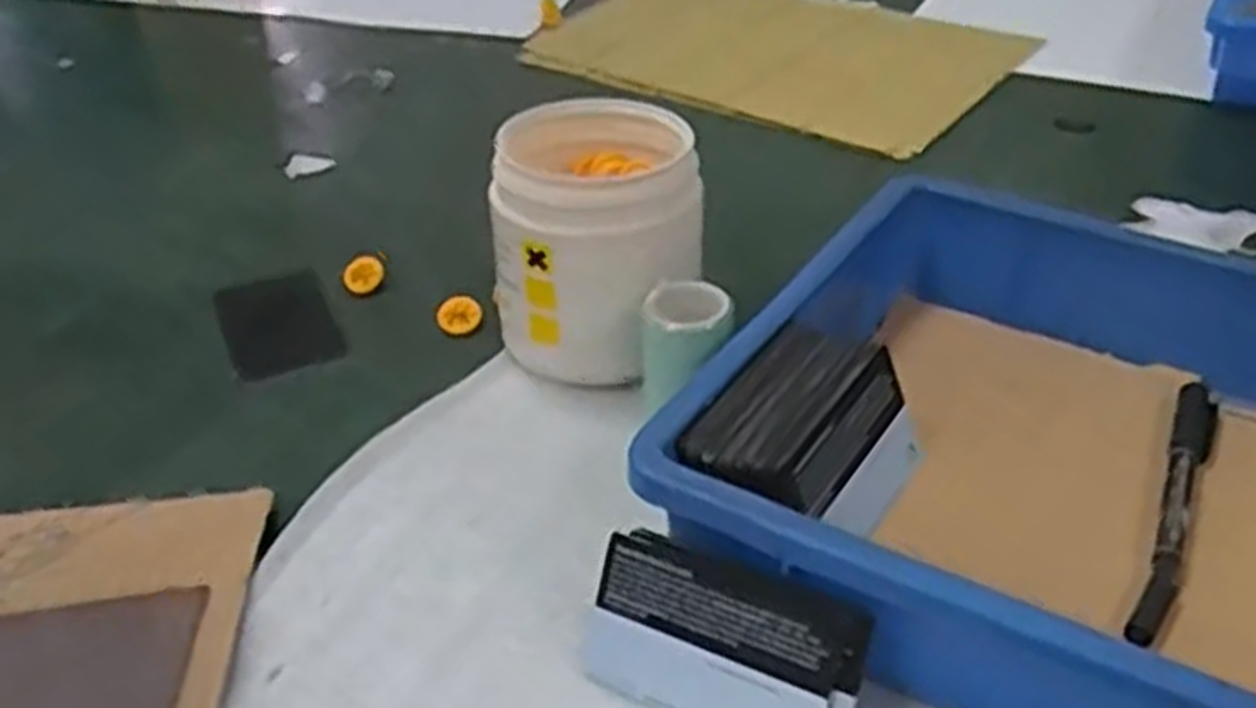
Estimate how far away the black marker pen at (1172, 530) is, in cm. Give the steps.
Edges: (1203, 384), (1144, 647)
Physical span parallel to the image plane ≈ 10.0 cm
Span in pixels = √((1203 − 1144)² + (647 − 384)²) = 270 px
Focal length ≈ 1190 px
Depth = focal length × physical span / span in pixels = 1190 × 10.0 / 270 = 44.1 cm
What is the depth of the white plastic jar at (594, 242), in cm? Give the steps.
Edges: (594, 97), (594, 386)
Physical span parallel to the image plane ≈ 13.3 cm
Span in pixels = 386 − 97 = 289 px
Depth = focal length × physical span / span in pixels = 1190 × 13.3 / 289 = 54.8 cm
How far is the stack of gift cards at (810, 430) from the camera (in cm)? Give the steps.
Edges: (717, 395), (909, 474)
Physical span parallel to the image plane ≈ 7.6 cm
Span in pixels = √((909 − 717)² + (474 − 395)²) = 208 px
Depth = focal length × physical span / span in pixels = 1190 × 7.6 / 208 = 43.5 cm
